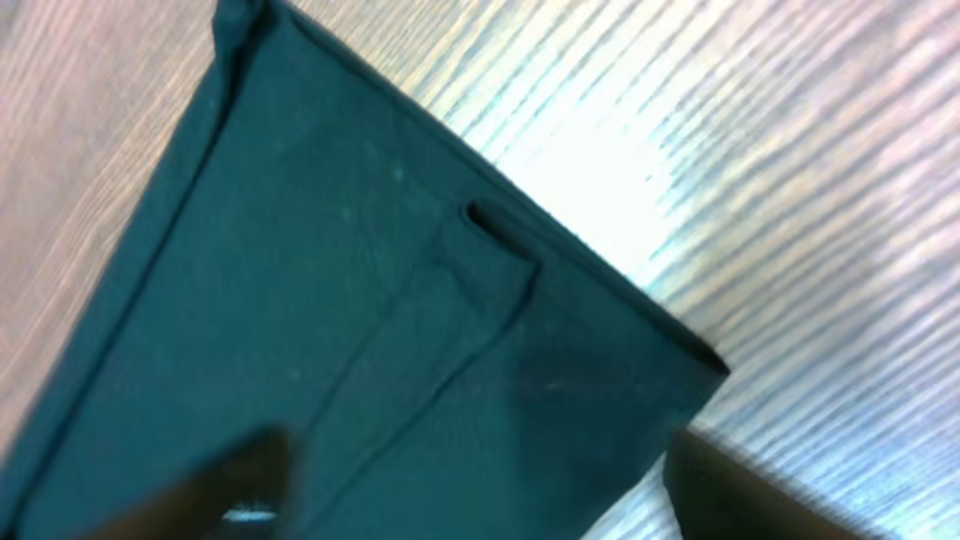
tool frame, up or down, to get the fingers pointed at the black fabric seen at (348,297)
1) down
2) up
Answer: 1
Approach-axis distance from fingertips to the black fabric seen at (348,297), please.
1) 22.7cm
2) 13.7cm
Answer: 2
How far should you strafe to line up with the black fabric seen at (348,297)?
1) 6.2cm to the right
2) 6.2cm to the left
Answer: 2
